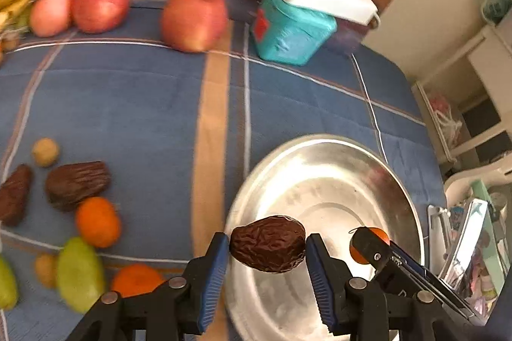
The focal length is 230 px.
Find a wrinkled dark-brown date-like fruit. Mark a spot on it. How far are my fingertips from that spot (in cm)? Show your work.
Where the fingertips would meet: at (263, 236), depth ~ 13.1 cm
Wrinkled dark-brown date-like fruit: at (270, 244), depth ~ 11.6 cm
Forward = object depth - fingertip depth = 11.6 - 13.1 = -1.5 cm
Right of the fingertips ~ 0.3 cm
Down from the fingertips ~ 0.0 cm
Distance = sqrt(forward**2 + right**2 + down**2) = sqrt((-1.5)**2 + 0.3**2 + 0.0**2) = 1.5 cm
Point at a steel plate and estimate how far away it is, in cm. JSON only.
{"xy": [324, 181], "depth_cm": 22.9}
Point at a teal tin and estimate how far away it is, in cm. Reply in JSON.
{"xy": [289, 33], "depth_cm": 22.0}
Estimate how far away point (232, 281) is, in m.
0.14
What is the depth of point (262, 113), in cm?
22.0
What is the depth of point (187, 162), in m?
0.18
